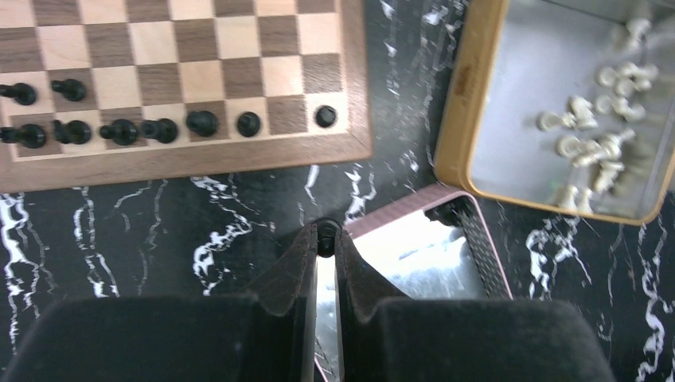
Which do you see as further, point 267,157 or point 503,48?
point 503,48

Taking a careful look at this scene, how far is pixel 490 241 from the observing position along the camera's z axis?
11.06 inches

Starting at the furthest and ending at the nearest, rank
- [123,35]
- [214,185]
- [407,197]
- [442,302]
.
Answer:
[407,197] → [214,185] → [123,35] → [442,302]

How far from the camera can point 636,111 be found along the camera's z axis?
0.315 m

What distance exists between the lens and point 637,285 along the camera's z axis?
367mm

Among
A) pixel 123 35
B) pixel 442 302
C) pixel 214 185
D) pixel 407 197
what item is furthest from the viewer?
pixel 407 197

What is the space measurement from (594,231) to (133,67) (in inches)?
17.70

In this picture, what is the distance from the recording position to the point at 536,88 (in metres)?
0.319

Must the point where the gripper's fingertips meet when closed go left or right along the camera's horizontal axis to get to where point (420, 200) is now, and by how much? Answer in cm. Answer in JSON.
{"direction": "right", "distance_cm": 7.9}

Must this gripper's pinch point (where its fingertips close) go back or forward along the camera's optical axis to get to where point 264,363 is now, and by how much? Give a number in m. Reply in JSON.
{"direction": "back", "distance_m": 0.105}

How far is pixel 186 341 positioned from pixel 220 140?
0.833 ft

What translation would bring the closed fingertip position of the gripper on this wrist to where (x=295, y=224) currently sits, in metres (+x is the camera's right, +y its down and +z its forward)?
(-0.030, 0.009, 0.160)

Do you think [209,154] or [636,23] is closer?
[209,154]

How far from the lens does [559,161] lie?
0.330m

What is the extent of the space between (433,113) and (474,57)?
57mm

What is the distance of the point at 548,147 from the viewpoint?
0.327 m

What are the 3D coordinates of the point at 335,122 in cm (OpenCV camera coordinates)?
(0.3, -5.7, 27.7)

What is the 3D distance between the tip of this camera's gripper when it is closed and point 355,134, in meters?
0.149

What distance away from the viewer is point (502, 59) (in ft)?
1.025

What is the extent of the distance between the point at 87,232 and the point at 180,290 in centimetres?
9.1

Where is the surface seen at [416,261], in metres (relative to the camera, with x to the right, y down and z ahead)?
(0.081, 0.064, 0.326)

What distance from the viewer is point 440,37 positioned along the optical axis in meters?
0.304

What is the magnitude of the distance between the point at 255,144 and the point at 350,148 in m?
0.077

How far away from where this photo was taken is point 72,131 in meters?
0.244

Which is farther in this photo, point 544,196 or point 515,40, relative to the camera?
point 544,196

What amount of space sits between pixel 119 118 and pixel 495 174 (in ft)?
1.064

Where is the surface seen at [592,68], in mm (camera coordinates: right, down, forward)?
(248, -120, 322)
